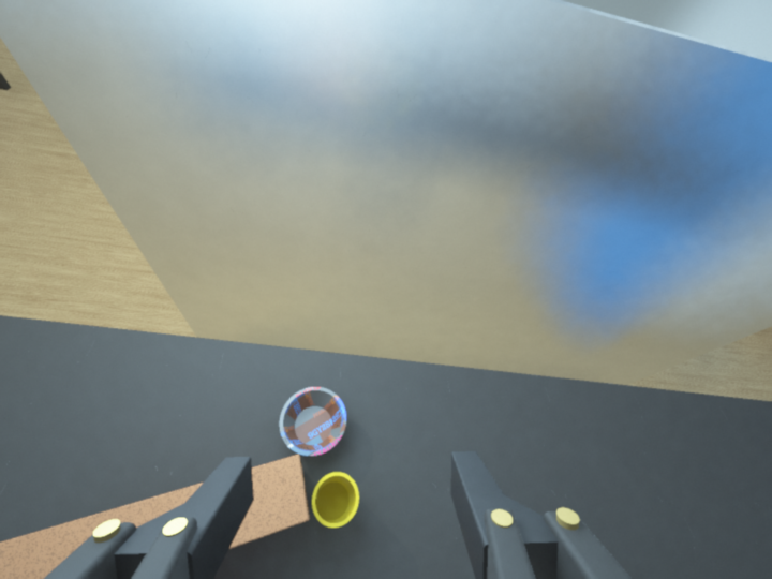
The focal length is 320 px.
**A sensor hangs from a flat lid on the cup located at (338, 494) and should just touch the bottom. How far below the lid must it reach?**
6.3 centimeters

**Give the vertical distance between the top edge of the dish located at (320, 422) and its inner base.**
3.3 centimeters

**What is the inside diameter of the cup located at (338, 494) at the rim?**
4.3 centimeters

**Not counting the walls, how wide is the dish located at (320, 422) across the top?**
7.5 centimeters

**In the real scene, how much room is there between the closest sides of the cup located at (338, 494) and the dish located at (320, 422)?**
2.6 centimeters

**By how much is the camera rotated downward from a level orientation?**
54°

